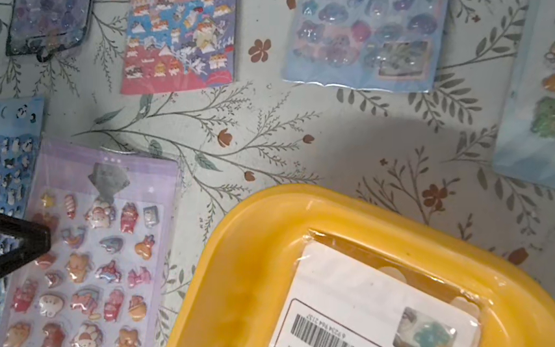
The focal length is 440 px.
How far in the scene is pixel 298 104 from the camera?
10.99 inches

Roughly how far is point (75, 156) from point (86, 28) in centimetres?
10.1

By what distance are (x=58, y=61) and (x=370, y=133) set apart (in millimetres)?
268

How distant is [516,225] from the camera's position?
227mm

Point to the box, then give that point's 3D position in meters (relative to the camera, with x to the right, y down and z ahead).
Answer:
[247,234], at (-0.016, 0.029, 0.223)

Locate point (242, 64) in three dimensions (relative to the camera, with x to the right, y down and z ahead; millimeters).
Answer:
(-25, -70, 299)

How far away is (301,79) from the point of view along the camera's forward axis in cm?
28.0

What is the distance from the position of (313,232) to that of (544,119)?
0.133 metres

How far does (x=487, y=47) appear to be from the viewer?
0.245m

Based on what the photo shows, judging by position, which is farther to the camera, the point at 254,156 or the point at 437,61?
the point at 254,156

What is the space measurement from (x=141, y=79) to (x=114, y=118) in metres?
0.035

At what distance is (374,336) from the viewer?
0.230 meters

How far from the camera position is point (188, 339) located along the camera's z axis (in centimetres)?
21.0

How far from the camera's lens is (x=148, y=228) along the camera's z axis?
0.303 meters

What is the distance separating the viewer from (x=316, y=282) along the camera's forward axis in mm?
243

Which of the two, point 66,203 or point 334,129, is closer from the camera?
point 334,129

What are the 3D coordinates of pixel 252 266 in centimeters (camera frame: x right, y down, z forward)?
(-1.4, 4.6, 23.9)

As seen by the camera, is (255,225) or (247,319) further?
(247,319)
